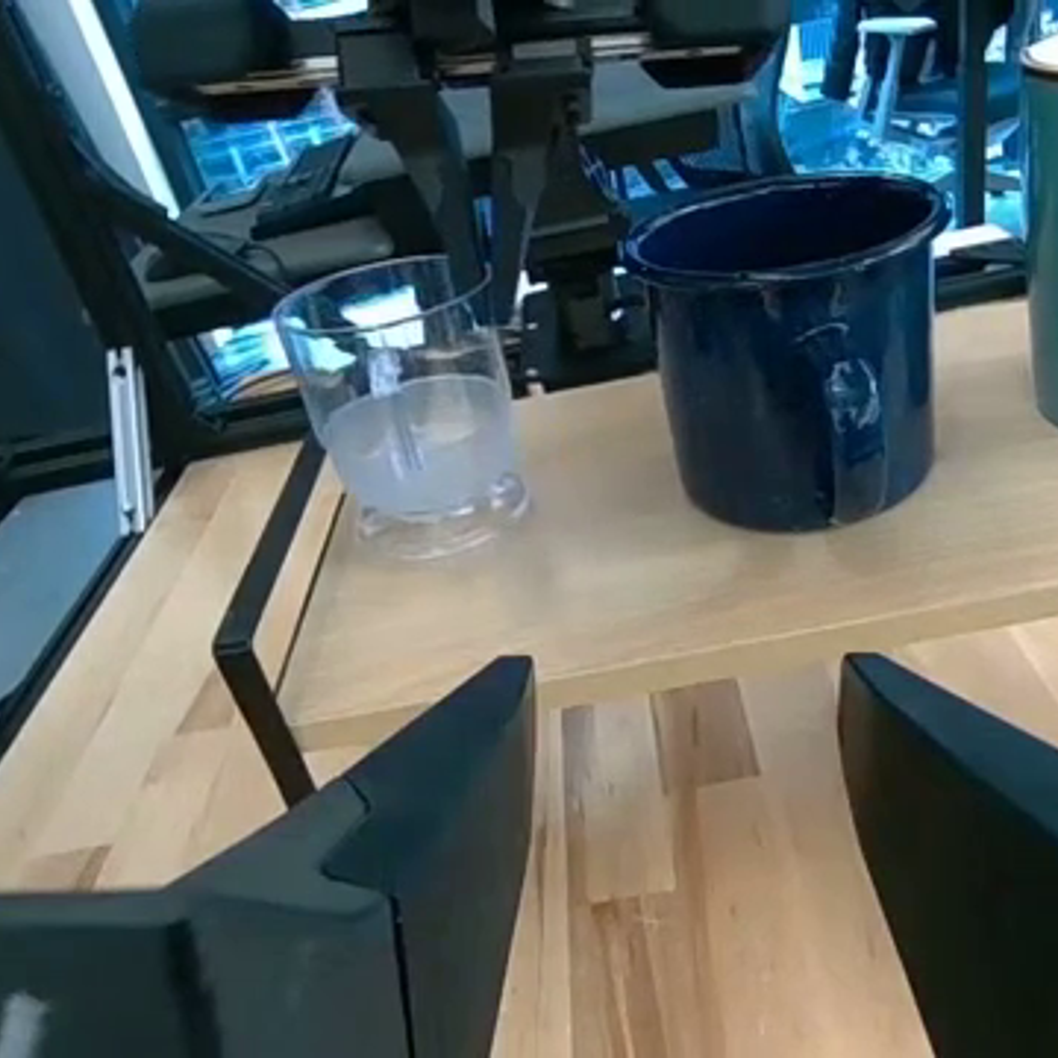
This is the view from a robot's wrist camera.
Input: Grasp planning: width of the glossy black handled mug at (847, 307)?
Output: 8.2 cm
Input: Range to the glossy black handled mug at (847, 307)?
Output: 26.2 cm
